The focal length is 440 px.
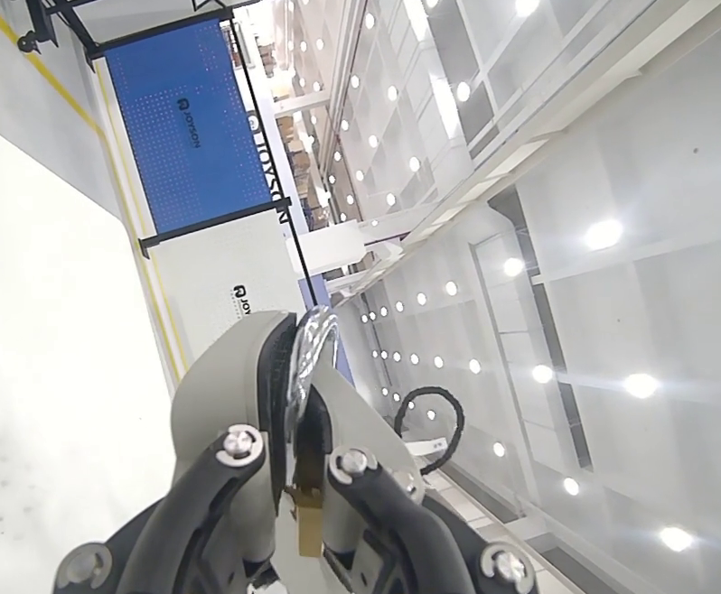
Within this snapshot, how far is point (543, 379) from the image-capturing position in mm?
6309

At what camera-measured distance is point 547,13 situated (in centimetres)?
507.3

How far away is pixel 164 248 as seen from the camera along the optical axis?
3.227m

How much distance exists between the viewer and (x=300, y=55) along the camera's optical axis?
24.264 feet

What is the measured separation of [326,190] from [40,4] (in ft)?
19.299

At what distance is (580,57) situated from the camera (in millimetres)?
4706

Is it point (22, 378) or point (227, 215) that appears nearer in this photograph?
point (22, 378)

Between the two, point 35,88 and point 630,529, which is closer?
point 35,88

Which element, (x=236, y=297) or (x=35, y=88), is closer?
(x=35, y=88)

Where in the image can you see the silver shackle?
(316,334)

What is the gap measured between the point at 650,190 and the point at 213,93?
4.253m

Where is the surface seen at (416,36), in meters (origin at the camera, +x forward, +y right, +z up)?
(6.327, 0.741, 3.493)

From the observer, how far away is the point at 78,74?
2.870 m

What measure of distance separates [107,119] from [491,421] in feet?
22.461

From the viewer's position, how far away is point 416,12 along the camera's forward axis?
20.693 feet

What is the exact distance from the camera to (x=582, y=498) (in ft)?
19.862

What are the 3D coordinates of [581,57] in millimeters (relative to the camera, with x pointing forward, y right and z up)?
(4693, 2150, 2336)

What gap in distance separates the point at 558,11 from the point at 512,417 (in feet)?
17.209
